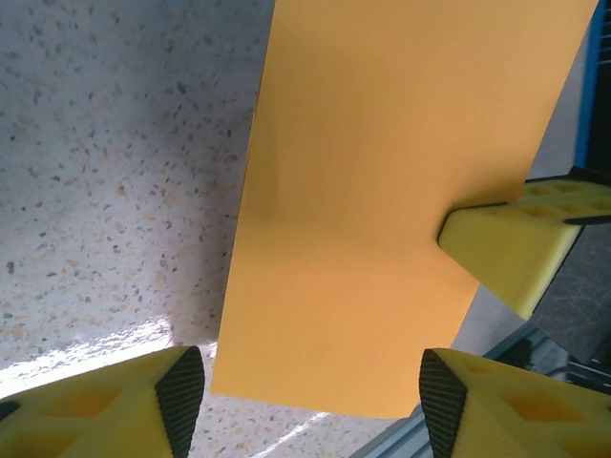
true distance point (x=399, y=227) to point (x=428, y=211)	0.5 in
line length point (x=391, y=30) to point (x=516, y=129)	2.1 in
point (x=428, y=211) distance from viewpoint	5.2 in
